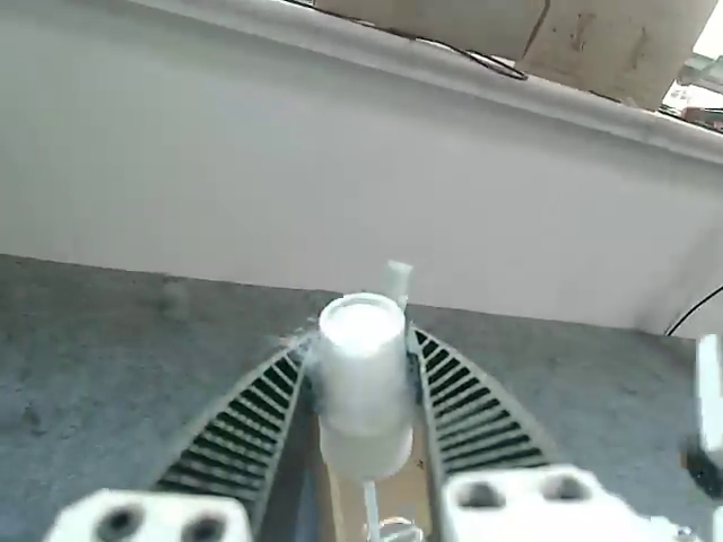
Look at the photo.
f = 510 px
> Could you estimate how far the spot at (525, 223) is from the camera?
About 55.2 cm.
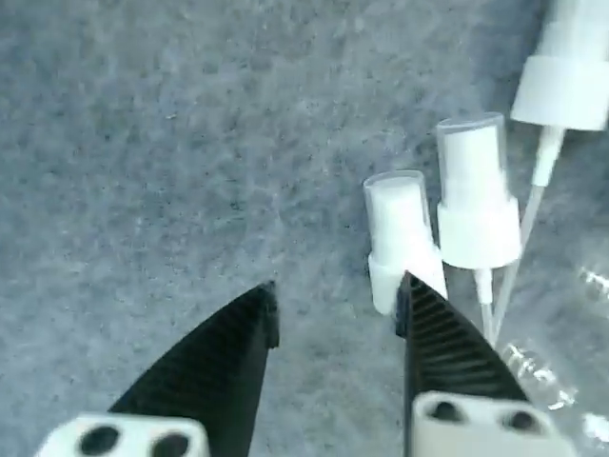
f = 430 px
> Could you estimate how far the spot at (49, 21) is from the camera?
About 11.9 cm.
